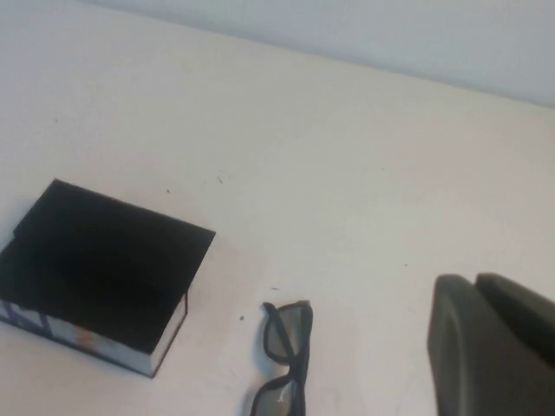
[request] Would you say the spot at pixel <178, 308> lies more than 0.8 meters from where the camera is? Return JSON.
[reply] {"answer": false}
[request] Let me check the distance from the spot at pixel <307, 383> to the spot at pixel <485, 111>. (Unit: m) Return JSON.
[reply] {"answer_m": 0.506}
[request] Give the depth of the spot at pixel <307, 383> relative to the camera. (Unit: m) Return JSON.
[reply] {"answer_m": 0.444}
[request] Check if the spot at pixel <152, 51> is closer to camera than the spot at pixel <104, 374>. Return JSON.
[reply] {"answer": false}
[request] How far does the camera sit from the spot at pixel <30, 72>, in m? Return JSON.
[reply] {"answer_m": 0.686}
